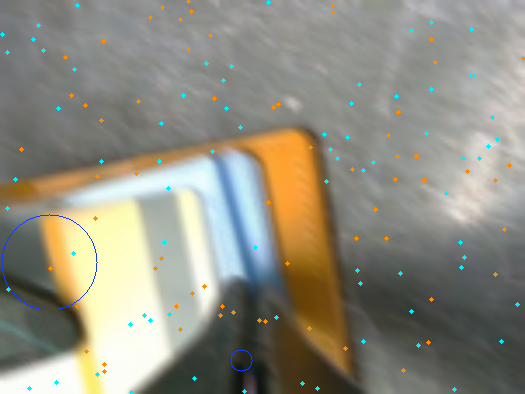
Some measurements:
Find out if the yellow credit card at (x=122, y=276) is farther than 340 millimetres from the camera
no
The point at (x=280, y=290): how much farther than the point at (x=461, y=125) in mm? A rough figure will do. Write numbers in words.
twenty-eight millimetres
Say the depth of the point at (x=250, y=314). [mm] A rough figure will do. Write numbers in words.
one hundred twenty-four millimetres
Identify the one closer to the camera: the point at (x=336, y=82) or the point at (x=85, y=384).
the point at (x=336, y=82)
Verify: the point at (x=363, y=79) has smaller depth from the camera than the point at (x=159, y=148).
yes
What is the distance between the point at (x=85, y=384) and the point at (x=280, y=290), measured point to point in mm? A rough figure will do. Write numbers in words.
eighty millimetres
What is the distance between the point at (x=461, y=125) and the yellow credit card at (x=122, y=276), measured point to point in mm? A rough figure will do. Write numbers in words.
ninety-nine millimetres
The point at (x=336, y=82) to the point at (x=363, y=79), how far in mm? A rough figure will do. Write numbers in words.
seven millimetres
